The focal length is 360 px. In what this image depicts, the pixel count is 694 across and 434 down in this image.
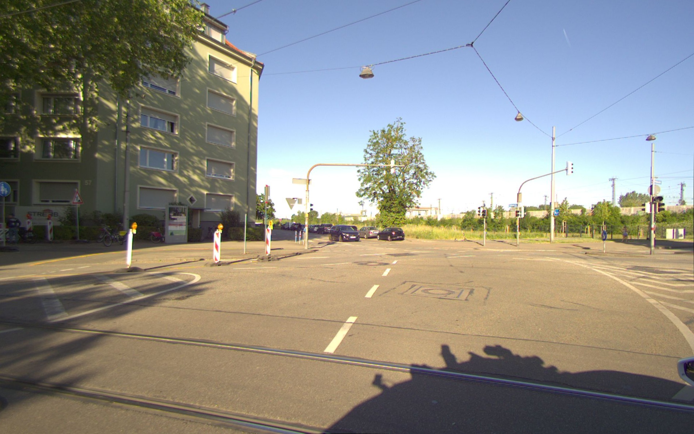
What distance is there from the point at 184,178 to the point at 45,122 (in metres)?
9.16

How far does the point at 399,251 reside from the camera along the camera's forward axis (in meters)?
16.5

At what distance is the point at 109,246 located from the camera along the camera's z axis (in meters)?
16.8

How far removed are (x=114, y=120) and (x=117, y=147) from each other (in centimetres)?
173

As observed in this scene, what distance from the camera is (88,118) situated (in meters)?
23.7

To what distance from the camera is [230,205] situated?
3332cm

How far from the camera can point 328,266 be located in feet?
37.8

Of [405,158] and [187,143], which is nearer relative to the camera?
[187,143]

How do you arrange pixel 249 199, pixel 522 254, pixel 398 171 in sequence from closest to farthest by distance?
pixel 522 254, pixel 249 199, pixel 398 171

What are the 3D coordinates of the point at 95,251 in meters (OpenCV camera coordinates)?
(-10.51, 1.28, 14.72)

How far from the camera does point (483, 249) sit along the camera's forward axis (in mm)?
18554

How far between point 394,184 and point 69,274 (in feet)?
145

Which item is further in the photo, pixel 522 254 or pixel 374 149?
pixel 374 149

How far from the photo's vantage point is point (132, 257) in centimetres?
1331

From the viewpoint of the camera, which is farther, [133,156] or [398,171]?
[398,171]

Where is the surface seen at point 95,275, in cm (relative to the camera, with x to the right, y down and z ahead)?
(-645, 137, 904)

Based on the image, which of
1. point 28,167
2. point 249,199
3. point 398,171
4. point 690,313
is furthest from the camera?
point 398,171

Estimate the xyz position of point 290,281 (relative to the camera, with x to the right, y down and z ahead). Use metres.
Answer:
(-1.44, 1.45, 8.70)

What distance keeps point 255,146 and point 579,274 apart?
102ft

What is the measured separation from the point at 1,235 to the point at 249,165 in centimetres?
1898

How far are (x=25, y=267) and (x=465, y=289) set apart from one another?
1256 centimetres

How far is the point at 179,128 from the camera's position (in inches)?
1134

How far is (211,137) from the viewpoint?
104 ft
